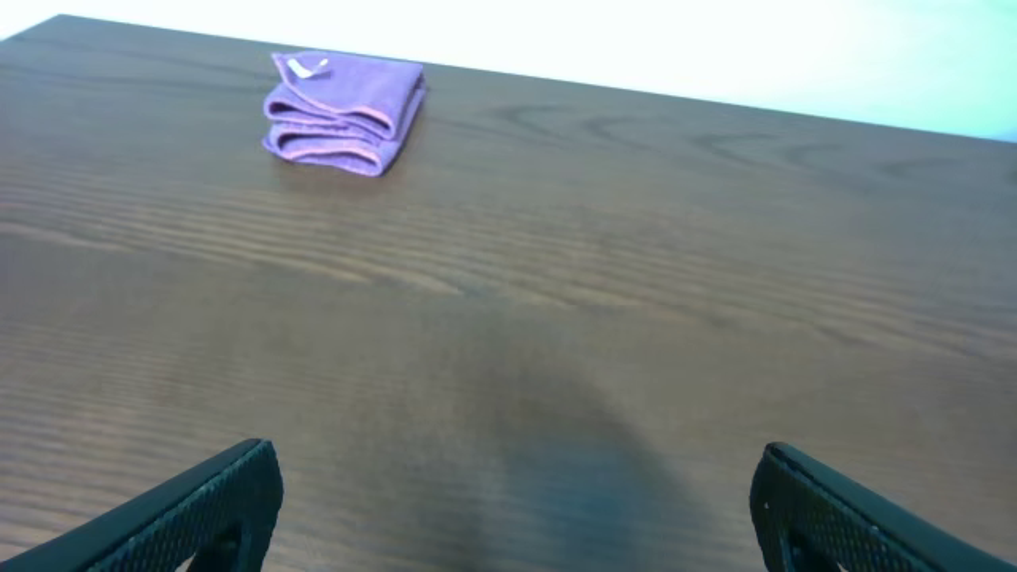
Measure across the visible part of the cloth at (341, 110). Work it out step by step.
Actual size ≈ 11.9 cm
Opposite edges: (266, 97), (411, 123)
Size in pixels = √((411 − 266)² + (123 − 97)²) = 147 px
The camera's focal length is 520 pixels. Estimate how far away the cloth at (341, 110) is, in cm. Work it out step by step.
Distance from the camera = focal length × actual size ÷ size in pixels = 520 × 11.9 ÷ 147 = 42.1 cm
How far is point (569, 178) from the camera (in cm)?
44.7
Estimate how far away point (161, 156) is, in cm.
41.2
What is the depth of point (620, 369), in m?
0.309
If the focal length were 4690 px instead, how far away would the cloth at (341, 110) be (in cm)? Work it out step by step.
Distance from the camera = focal length × actual size ÷ size in pixels = 4690 × 11.9 ÷ 147 = 379.7 cm
